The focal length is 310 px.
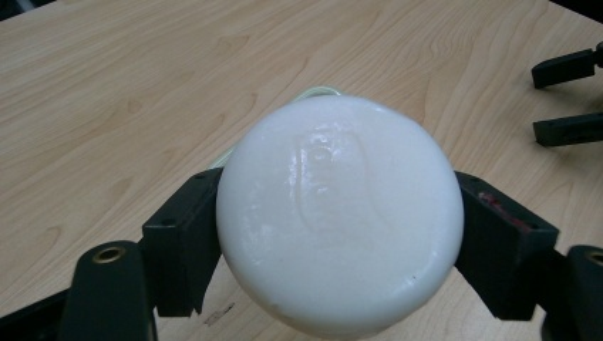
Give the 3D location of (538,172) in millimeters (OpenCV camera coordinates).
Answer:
(181, 2, 232)

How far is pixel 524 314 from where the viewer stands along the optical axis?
0.069 m

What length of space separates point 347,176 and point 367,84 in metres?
0.216

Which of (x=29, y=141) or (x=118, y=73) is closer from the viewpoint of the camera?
(x=29, y=141)

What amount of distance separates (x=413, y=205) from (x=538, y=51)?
33.8cm

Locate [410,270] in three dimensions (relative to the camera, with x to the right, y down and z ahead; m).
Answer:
(0.024, 0.022, 0.068)

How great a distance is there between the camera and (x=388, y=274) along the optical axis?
67mm

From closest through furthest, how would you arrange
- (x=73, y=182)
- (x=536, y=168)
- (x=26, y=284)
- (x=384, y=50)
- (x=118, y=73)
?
(x=26, y=284) < (x=73, y=182) < (x=536, y=168) < (x=118, y=73) < (x=384, y=50)

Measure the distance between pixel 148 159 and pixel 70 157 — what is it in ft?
0.187

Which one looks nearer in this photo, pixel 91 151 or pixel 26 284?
pixel 26 284

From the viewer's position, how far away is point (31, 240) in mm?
191

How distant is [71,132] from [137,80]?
0.067 meters

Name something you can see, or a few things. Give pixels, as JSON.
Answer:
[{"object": "green dish", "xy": [317, 90]}]

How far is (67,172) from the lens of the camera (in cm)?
21.6

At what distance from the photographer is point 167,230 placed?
0.213ft

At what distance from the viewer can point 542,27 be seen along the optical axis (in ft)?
1.071

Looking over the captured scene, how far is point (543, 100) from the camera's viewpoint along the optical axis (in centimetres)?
27.1

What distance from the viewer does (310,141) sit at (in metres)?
0.080
